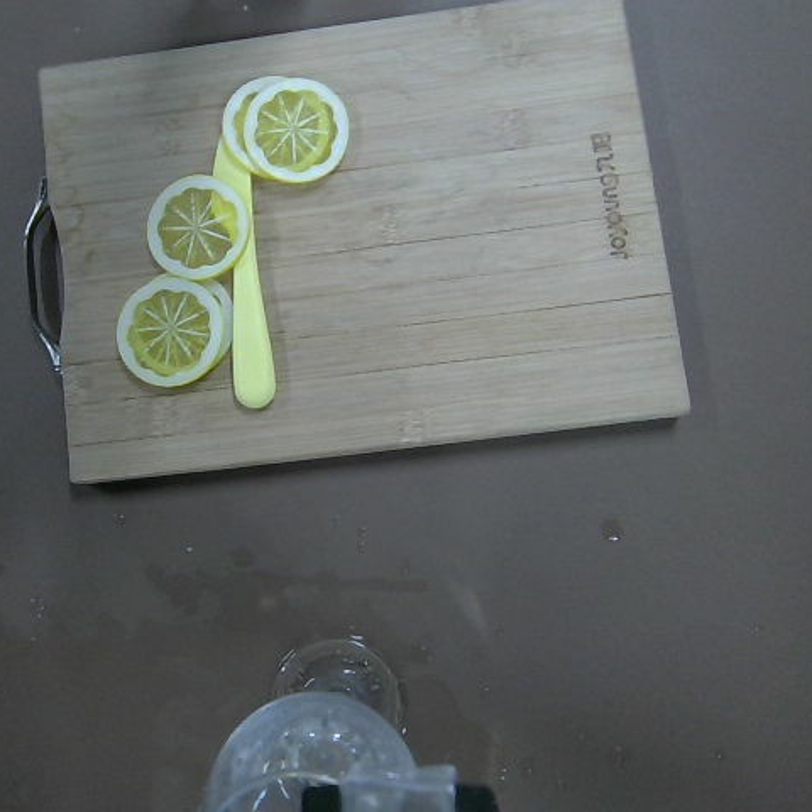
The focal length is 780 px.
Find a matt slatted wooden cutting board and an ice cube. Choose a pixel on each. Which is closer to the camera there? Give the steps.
Matt slatted wooden cutting board: at (464, 303), depth ≈ 41.7 cm
Ice cube: at (376, 785), depth ≈ 16.3 cm
Depths: 16.3 < 41.7
Answer: ice cube
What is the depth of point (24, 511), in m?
0.438
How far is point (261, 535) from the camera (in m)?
0.428
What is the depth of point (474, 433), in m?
0.410
